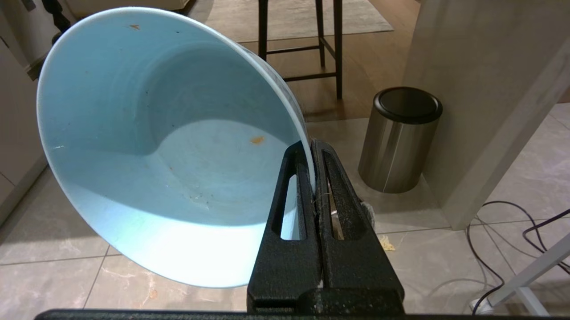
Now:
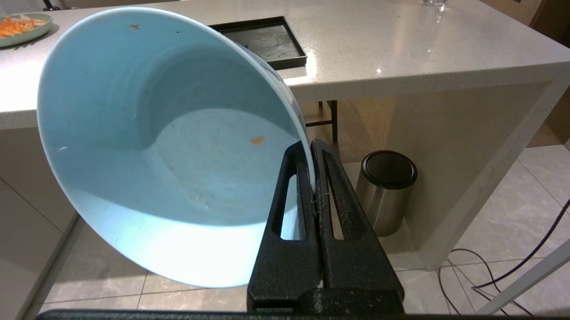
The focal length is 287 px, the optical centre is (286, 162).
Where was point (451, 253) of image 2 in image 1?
[482, 209]
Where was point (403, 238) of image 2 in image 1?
[422, 194]
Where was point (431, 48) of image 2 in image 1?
out of view
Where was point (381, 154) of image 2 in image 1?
[397, 90]
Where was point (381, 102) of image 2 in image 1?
[390, 63]
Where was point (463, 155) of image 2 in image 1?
[512, 60]
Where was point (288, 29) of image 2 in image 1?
out of view
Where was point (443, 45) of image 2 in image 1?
out of view
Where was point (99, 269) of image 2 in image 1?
[57, 229]
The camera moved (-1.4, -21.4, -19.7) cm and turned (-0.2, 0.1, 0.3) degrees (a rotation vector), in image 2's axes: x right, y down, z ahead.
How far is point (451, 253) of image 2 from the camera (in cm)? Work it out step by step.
Match in image 1: (482, 209)
Lens distortion: small
Without the rotation = (482, 209) rotated by (0.2, -0.1, -0.3) degrees = (481, 207)
Shift in y = 207 − 253 = -46 px
Pixels from centre = 207 − 162 = 45 px
Depth = (focal length × move down − pixels from centre × move ahead) ÷ shift = (287 × (-21.4) − 45 × (-19.7)) ÷ (-46) = (-6141.8 − (-886.5)) ÷ (-46) = -5255.3 ÷ (-46) = 114.2 cm
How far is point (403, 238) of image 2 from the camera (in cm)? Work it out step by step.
Match in image 1: (422, 194)
Lens distortion: small
Without the rotation = (422, 194) rotated by (0.2, -0.1, -0.3) degrees = (421, 192)
Shift in y = 192 − 238 = -46 px
Pixels from centre = 192 − 162 = 30 px
Depth = (focal length × move down − pixels from centre × move ahead) ÷ shift = (287 × (-21.4) − 30 × (-19.7)) ÷ (-46) = (-6141.8 − (-591)) ÷ (-46) = -5550.8 ÷ (-46) = 120.7 cm
